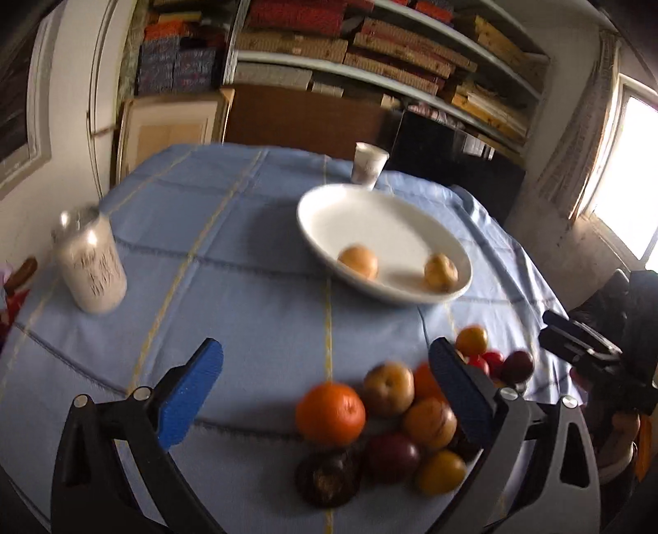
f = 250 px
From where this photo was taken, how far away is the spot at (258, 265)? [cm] 27.1 centimetres.
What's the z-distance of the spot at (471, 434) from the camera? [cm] 6.1 centimetres.
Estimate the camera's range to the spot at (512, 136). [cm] 112.0 centimetres.
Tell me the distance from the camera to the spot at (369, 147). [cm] 50.3 centimetres.
